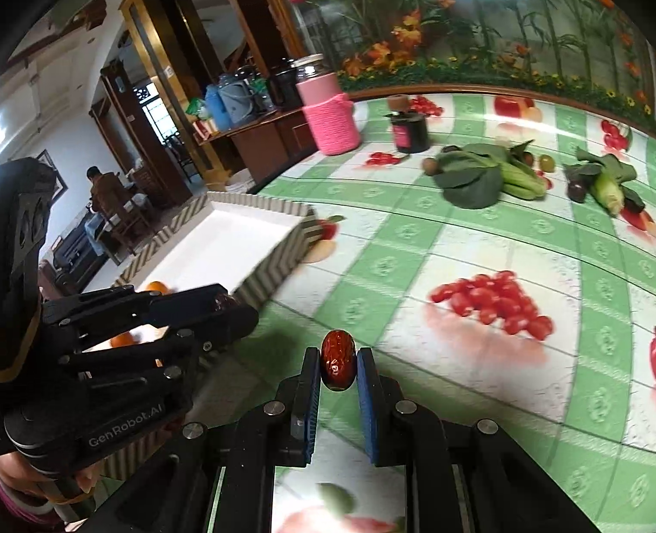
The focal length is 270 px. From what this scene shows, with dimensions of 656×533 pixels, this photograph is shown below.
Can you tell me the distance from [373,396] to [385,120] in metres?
0.548

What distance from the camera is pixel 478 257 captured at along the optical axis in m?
0.192

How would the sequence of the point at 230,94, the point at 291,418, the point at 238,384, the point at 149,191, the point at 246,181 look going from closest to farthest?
the point at 291,418
the point at 238,384
the point at 230,94
the point at 246,181
the point at 149,191

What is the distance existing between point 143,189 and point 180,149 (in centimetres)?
92.9

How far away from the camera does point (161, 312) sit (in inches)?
5.13

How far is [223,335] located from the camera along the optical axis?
0.127 metres

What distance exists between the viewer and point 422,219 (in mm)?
246

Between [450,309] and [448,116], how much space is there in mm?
415

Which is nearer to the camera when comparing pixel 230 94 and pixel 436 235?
pixel 436 235

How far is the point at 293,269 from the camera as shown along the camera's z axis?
0.251 meters

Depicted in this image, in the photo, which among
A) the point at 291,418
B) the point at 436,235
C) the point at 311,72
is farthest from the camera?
the point at 311,72

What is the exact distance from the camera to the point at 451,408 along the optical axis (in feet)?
0.404

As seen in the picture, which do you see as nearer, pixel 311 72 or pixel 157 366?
pixel 157 366

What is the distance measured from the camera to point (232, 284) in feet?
0.843

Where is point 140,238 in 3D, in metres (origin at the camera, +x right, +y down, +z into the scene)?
(-2.413, -0.419, 2.811)

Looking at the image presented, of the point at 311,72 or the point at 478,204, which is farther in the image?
the point at 311,72

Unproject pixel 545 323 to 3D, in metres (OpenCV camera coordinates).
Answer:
(0.147, 0.035, 0.133)

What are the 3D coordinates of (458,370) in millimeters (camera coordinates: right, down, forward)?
(79, 61, 137)

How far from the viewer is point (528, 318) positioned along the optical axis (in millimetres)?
141

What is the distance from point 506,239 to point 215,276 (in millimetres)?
292

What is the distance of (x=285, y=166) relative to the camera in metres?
0.456

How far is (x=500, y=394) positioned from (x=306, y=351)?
115mm

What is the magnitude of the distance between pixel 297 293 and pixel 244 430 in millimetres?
166
